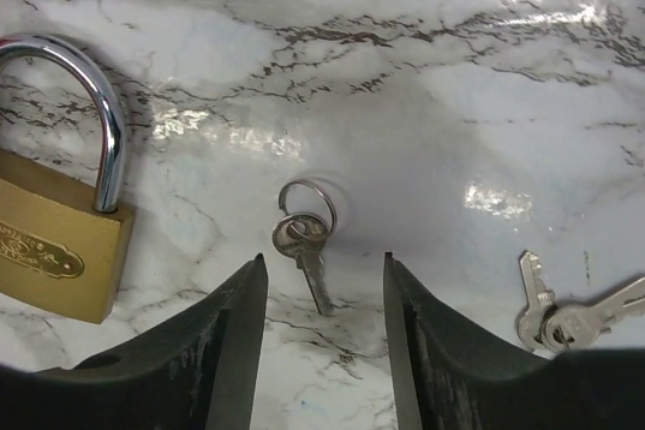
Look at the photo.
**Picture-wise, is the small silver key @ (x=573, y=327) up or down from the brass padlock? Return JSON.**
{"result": "down"}

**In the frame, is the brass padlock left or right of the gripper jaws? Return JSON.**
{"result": "left"}

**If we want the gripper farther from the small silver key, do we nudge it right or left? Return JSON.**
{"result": "left"}

